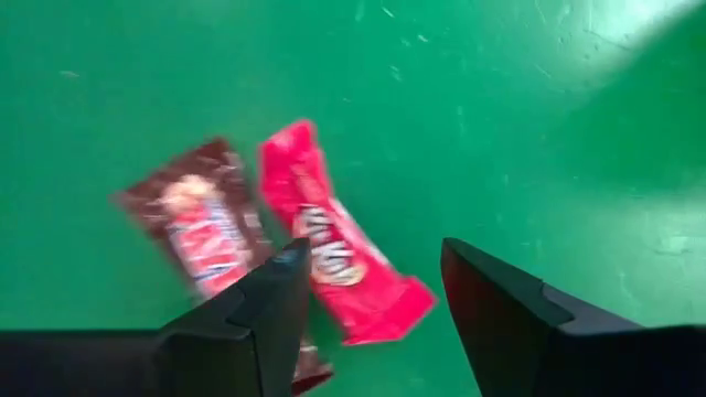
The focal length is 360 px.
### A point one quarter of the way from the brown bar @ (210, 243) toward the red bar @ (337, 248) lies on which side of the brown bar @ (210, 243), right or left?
right

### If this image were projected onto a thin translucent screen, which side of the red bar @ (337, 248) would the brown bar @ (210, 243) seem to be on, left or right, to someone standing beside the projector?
left

